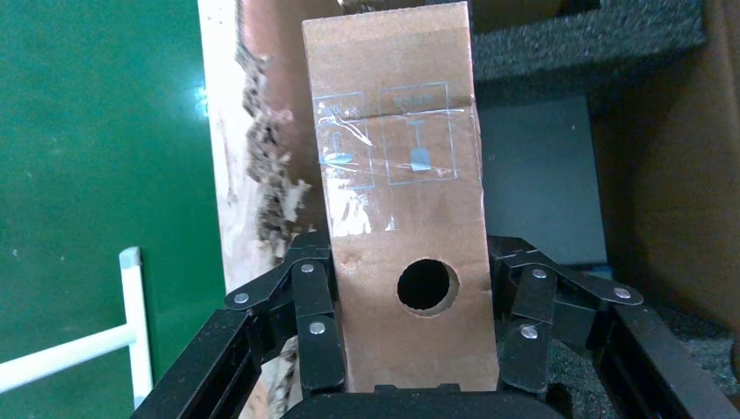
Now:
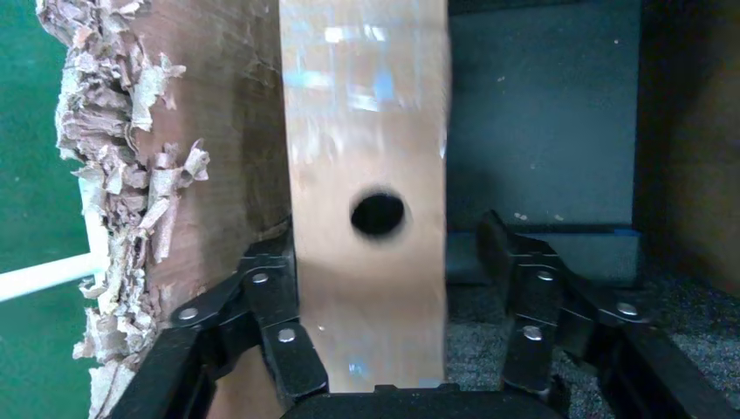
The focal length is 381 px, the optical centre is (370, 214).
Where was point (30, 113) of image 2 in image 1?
[134, 206]
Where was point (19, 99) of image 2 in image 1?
[126, 196]
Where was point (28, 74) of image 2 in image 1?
[134, 178]
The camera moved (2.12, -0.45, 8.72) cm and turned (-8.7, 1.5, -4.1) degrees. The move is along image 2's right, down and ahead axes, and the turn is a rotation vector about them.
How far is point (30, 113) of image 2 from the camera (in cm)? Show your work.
Same point in image 1: (134, 206)
Lens distortion: small
Corrected for the turn = (134, 206) rotated by (8.7, -1.5, 4.1) degrees = (119, 129)
Parallax in x = 119 - 30 = 89 px
Pixels from centre = 119 - 370 = -251 px
Depth = (focal length * move right - pixels from centre * move ahead) / parallax = (381 * 2.12 - (-251) * 8.72) / 89 = (807.72 - (-2188.72)) / 89 = 2996.44 / 89 = 33.7 cm
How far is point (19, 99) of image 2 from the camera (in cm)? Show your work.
Same point in image 1: (126, 196)
Lens distortion: small
Corrected for the turn = (126, 196) rotated by (8.7, -1.5, 4.1) degrees = (110, 118)
Parallax in x = 110 - 19 = 91 px
Pixels from centre = 110 - 370 = -260 px
Depth = (focal length * move right - pixels from centre * move ahead) / parallax = (381 * 2.12 - (-260) * 8.72) / 91 = (807.72 - (-2267.2)) / 91 = 3074.92 / 91 = 33.8 cm
